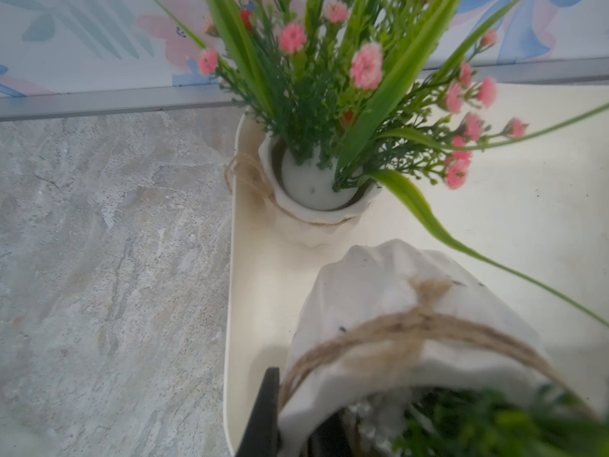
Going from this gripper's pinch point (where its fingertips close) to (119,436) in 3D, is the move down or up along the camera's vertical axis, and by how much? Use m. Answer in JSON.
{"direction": "down", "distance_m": 0.111}

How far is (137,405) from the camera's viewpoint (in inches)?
8.26

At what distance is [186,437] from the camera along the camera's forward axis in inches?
8.21

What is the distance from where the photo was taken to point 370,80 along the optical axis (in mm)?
88

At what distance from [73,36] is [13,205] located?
6.15 inches

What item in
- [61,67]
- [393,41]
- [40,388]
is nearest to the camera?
[393,41]

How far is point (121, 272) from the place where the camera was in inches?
8.96

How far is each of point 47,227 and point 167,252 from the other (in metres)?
0.115

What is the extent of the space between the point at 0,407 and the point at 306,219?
0.976 feet

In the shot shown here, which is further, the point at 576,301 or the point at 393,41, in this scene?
the point at 576,301

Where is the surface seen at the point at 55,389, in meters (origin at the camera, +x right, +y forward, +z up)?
(-0.213, 0.207, -0.129)

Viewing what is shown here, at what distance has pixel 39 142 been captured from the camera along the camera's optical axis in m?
0.244

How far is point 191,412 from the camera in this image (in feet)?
0.696

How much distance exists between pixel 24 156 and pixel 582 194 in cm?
56.0

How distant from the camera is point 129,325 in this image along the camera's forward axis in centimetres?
22.0

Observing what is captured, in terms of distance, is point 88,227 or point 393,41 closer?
point 393,41

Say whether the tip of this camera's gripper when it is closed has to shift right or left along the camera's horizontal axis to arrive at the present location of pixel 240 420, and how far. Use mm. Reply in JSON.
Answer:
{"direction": "left", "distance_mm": 39}

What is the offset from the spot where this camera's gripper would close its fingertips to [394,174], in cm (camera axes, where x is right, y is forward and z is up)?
(4.8, 3.2, 7.6)

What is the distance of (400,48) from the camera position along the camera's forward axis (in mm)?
98

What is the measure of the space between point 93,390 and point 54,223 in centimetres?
14.7

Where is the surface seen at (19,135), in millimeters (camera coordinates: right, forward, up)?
(-284, 243, 87)

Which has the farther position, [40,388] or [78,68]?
[78,68]

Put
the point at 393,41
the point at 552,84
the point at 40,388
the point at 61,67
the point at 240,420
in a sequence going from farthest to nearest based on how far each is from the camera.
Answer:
1. the point at 552,84
2. the point at 61,67
3. the point at 40,388
4. the point at 240,420
5. the point at 393,41

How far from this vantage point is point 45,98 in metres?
0.261

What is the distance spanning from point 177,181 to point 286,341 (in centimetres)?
17.6

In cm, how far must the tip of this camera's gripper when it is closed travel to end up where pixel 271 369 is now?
1.0

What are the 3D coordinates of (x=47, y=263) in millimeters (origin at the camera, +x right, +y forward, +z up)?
(-237, 224, -30)
